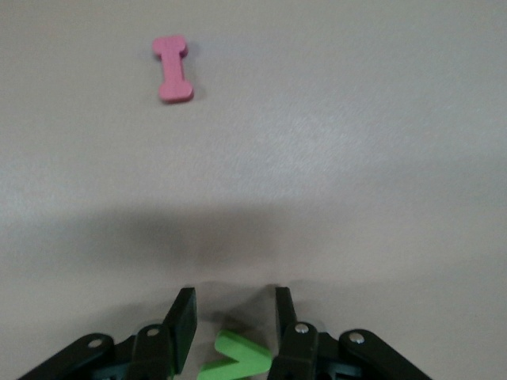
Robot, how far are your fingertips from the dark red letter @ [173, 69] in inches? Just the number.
4.9
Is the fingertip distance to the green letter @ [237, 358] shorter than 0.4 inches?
no
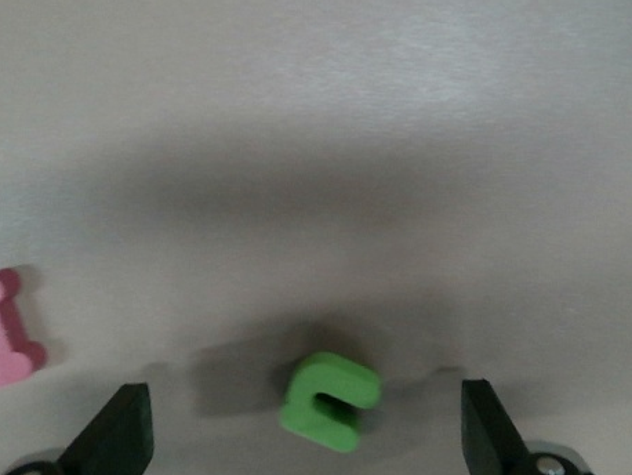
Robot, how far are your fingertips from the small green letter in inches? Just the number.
0.5
